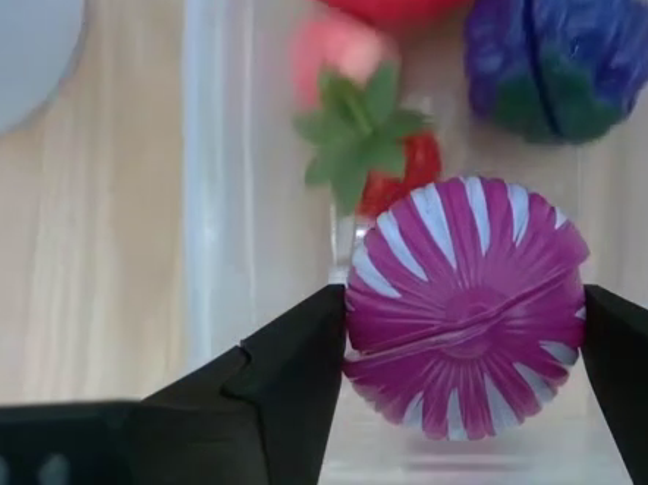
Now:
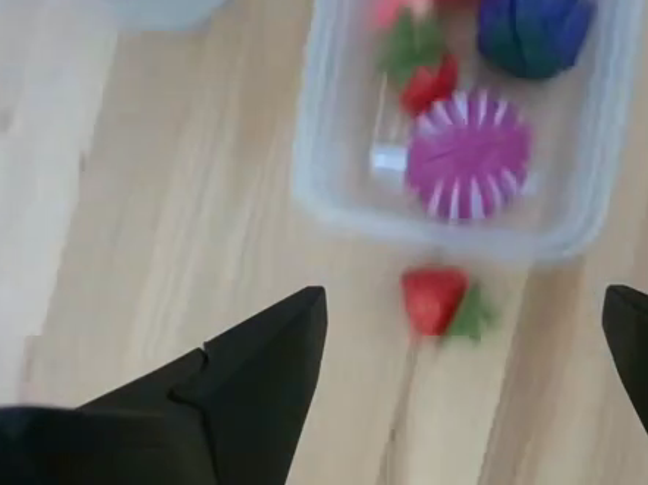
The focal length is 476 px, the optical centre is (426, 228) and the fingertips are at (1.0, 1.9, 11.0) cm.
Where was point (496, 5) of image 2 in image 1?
[501, 43]
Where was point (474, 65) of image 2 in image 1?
[462, 121]
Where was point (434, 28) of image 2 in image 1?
[392, 91]
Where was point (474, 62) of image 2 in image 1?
[461, 117]
